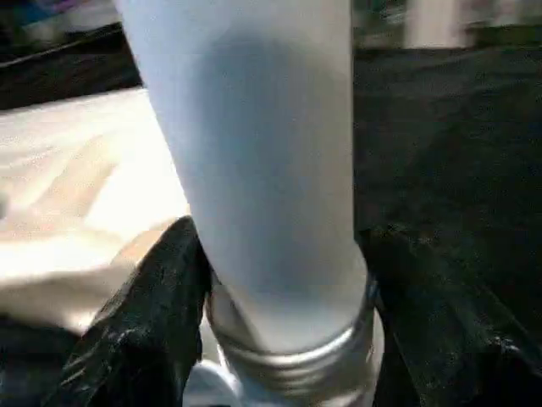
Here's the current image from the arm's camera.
| depth order the spot at <521, 312> vs the spot at <452, 245> - farther | the spot at <452, 245> |
| the spot at <452, 245> → the spot at <521, 312> length | 1.9 inches |
